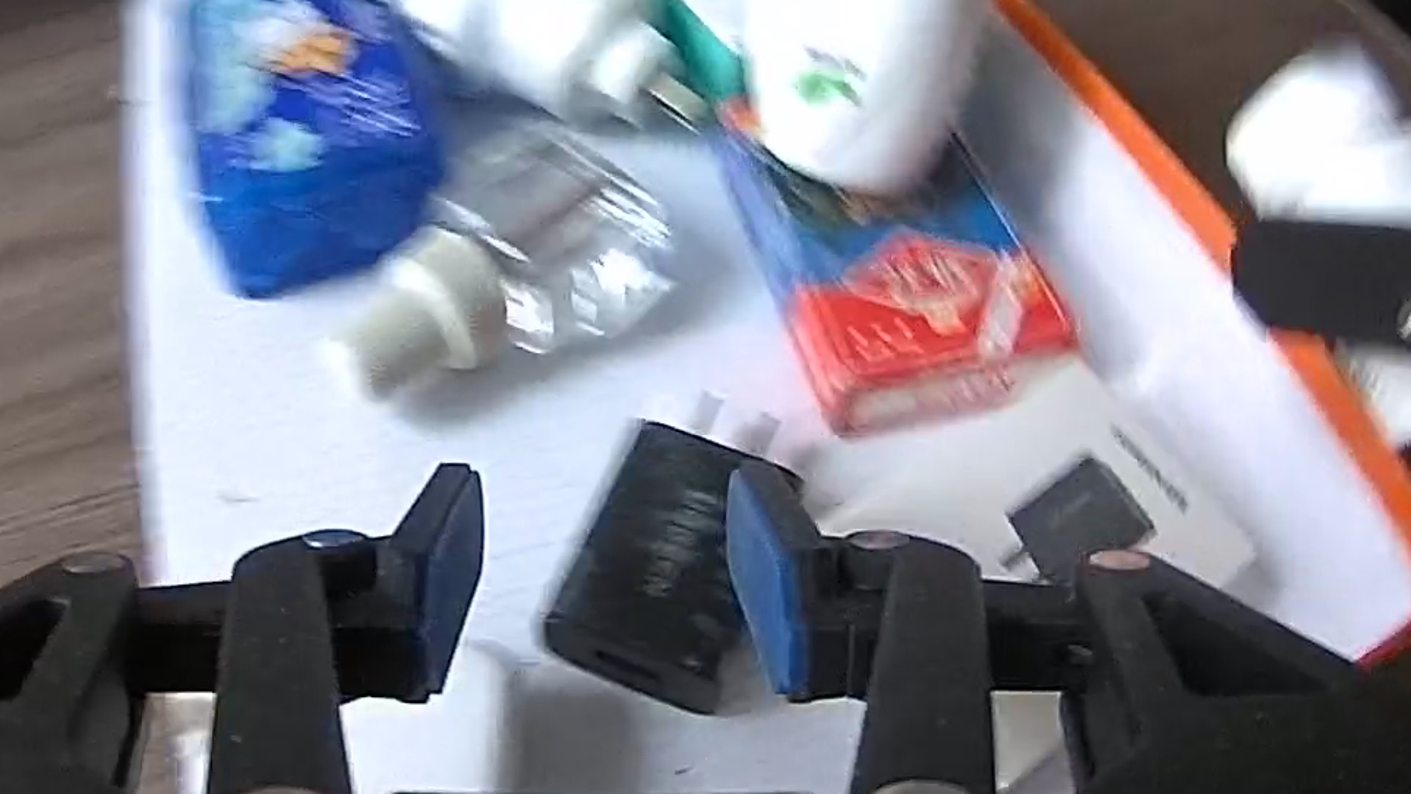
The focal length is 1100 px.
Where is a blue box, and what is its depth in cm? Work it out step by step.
Pixel: (303, 119)
Edges: (189, 152), (436, 98)
Span in the image = √((436 − 189)² + (152 − 98)²) = 253 px
Physical span ≈ 5.9 cm
Depth = focal length × physical span / span in the image = 1100 × 5.9 / 253 = 25.7 cm
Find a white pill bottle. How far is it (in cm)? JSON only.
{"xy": [1341, 148], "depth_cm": 14.4}
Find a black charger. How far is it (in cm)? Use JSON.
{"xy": [653, 558], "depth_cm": 19.2}
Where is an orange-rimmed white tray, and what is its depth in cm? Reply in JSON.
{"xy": [1326, 383], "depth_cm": 19.5}
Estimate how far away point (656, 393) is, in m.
0.237
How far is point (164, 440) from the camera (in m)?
0.226
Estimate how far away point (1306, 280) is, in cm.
14.3
